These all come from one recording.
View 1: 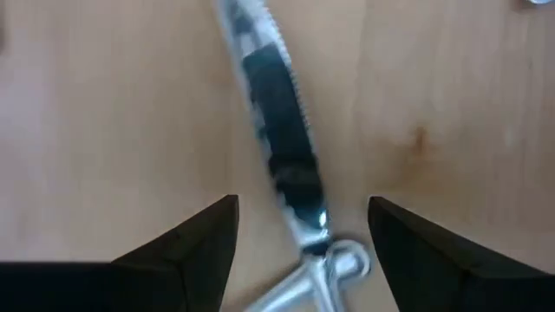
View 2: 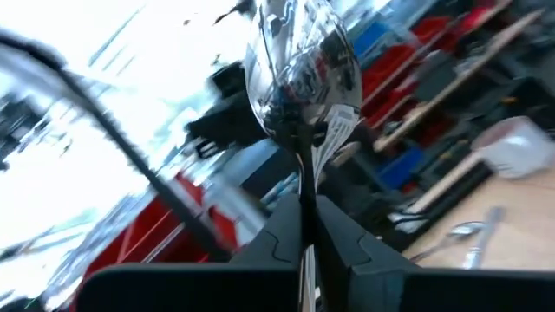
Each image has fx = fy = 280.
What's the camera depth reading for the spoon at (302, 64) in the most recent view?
about 9.3 cm
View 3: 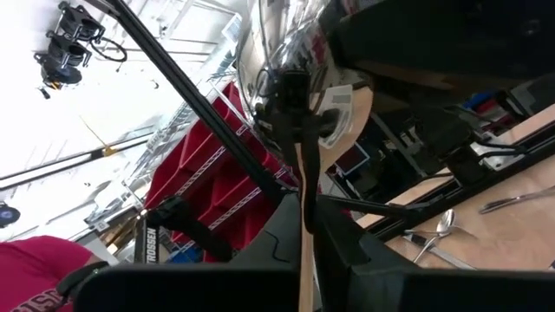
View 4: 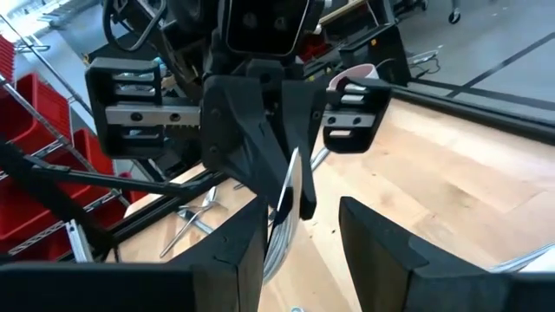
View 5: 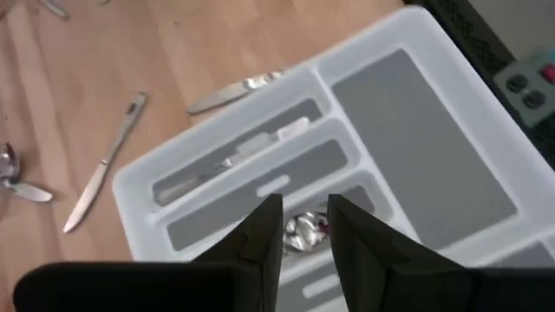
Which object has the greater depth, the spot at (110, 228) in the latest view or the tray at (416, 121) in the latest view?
the spot at (110, 228) in the latest view
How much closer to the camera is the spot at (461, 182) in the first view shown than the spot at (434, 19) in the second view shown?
338.3 cm
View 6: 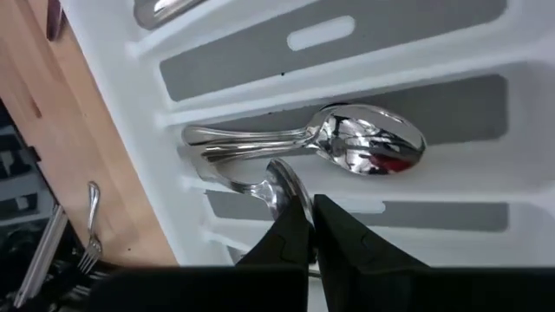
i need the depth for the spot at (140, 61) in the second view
about 319.0 cm
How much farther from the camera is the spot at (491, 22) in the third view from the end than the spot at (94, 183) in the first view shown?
264.5 cm
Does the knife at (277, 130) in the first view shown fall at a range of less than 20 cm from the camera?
yes
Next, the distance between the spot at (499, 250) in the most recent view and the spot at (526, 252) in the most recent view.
about 1.2 cm
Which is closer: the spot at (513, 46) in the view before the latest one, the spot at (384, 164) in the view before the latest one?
the spot at (384, 164) in the view before the latest one
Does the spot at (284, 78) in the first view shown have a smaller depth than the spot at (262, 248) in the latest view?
no
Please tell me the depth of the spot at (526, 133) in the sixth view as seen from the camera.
about 14.0 cm
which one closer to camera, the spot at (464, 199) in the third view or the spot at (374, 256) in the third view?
the spot at (374, 256) in the third view
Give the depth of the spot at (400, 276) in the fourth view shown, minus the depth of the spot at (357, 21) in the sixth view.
-9.3 cm
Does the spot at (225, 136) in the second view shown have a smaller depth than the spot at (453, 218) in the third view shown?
yes
